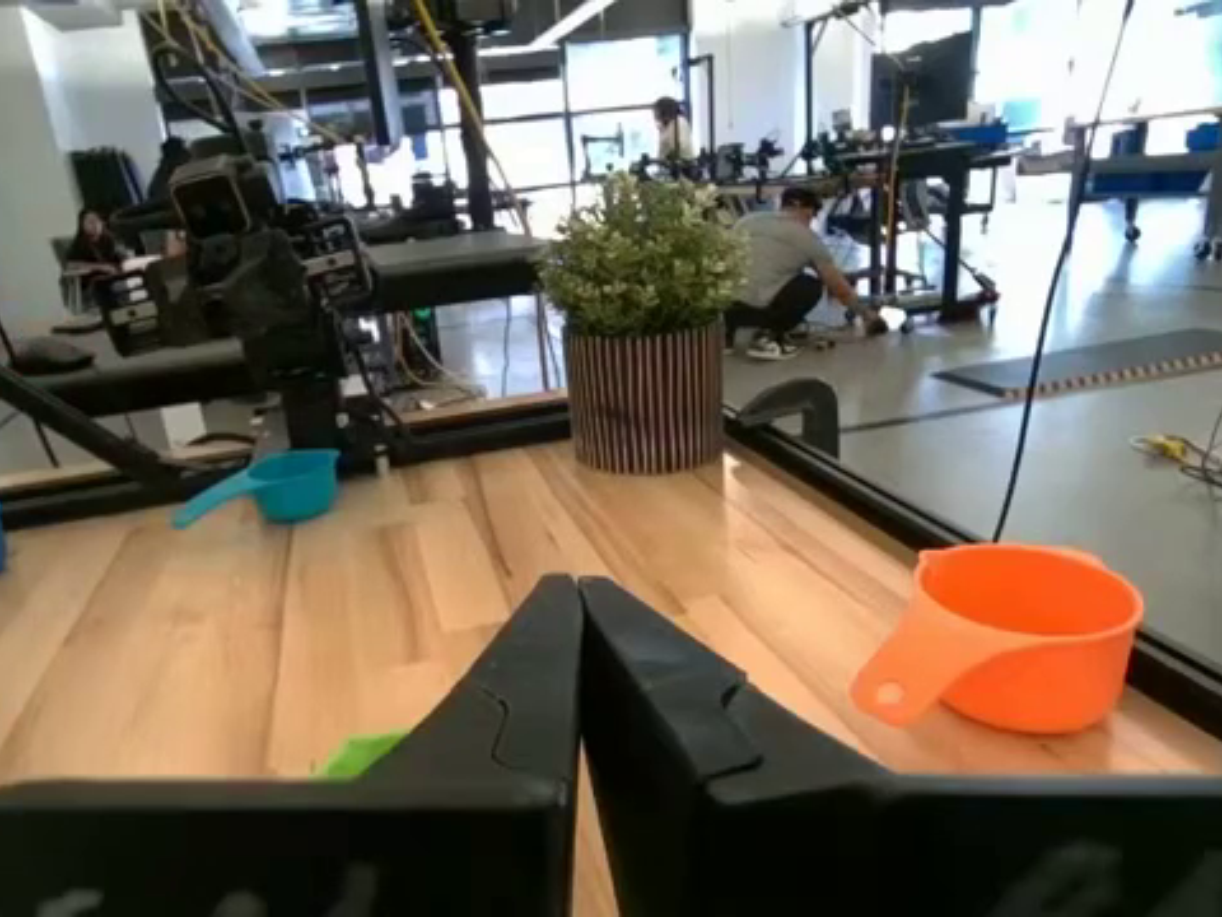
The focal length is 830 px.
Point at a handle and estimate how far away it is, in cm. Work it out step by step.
Position in the image: (938, 645)
Endpoints: (909, 611), (954, 682)
Span in the image = √((954 - 909)² + (682 - 611)²) = 84 px
True span ≈ 3.3 cm
Distance from the camera = focal length · true span / span in the image = 830 · 3.3 / 84 = 32.6 cm
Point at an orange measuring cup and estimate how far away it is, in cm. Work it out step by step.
Position in the image: (1006, 648)
Endpoints: (895, 631), (1132, 645)
Span in the image = √((1132 - 895)² + (645 - 631)²) = 237 px
True span ≈ 9.2 cm
Distance from the camera = focal length · true span / span in the image = 830 · 9.2 / 237 = 32.2 cm
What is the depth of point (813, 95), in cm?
470.0
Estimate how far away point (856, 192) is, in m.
4.74
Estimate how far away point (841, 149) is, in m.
4.53
